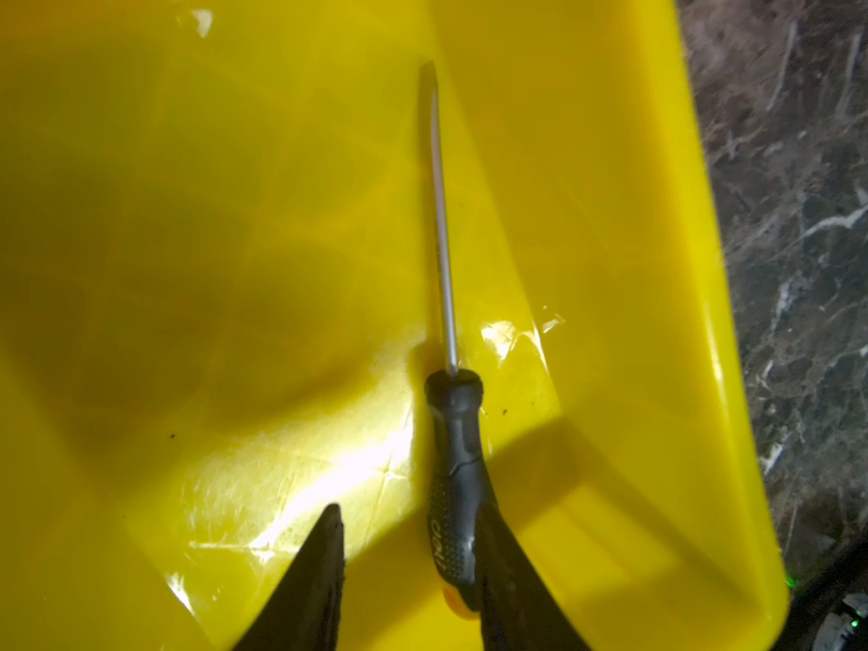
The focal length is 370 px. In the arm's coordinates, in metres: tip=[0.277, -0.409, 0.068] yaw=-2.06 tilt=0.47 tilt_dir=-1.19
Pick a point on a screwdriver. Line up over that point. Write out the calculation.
Screwdriver: at (463, 489)
Spot straight below the gripper: (371, 454)
Error right in the image ≈ 0.023 m
Error up in the image ≈ 0.000 m
Image right, in the arm's axes = (cos(yaw), sin(yaw)) = (cos(-2.06), sin(-2.06)) = (-0.470, -0.883)
Image up, in the arm's axes = (-sin(yaw), cos(yaw)) = (0.883, -0.470)
Move = error right · image right + error up · image up = 0.023 · (-0.470, -0.883) + 0.000 · (0.883, -0.470) = (-0.011, -0.020) m
Target = tip + move = (0.277, -0.409) + (-0.011, -0.020) = (0.266, -0.429) m
Distance to move = √((-0.011)² + (-0.020)²) = 0.023 m
Lined up before moving (within 0.02 m)? 0.023 ≥ 0.02, so no
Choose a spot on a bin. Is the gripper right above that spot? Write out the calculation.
Bin: at (170, 349)
Spot straight below the gripper: (371, 454)
Error right in the image ≈ -0.061 m
Error up in the image ≈ 0.041 m
Image right, in the arm's axes = (cos(yaw), sin(yaw)) = (cos(-2.06), sin(-2.06)) = (-0.470, -0.883)
Image up, in the arm's axes = (-sin(yaw), cos(yaw)) = (0.883, -0.470)
Move = error right · image right + error up · image up = -0.061 · (-0.470, -0.883) + 0.041 · (0.883, -0.470) = (0.065, 0.035) m
Target = tip + move = (0.277, -0.409) + (0.065, 0.035) = (0.342, -0.374) m
Distance to move = √(0.065² + 0.035²) = 0.074 m
Lined up (within 0.02 m)? 0.074 ≥ 0.02, so no
